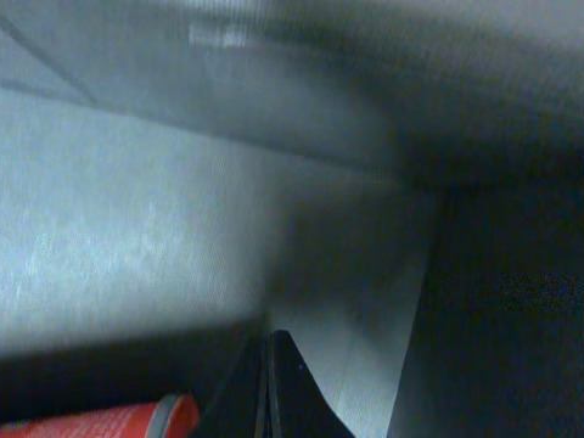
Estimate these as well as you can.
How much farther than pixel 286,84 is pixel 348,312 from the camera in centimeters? 6.0
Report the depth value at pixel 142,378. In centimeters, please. 12.7
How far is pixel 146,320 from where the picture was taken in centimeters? 12.7
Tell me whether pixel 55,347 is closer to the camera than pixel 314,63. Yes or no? no
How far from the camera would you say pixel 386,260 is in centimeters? 13.6
